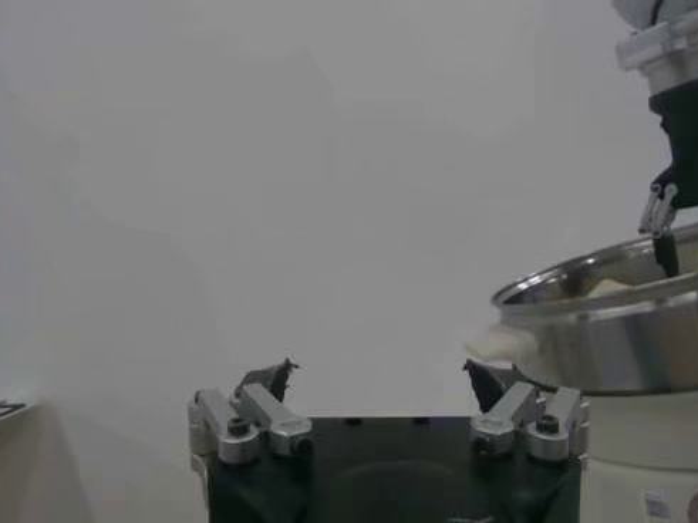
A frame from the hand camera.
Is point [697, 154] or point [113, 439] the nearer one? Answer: Point [697, 154] is the nearer one.
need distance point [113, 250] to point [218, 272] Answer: That's roughly 15.1 centimetres.
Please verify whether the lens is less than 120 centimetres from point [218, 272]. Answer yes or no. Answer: yes
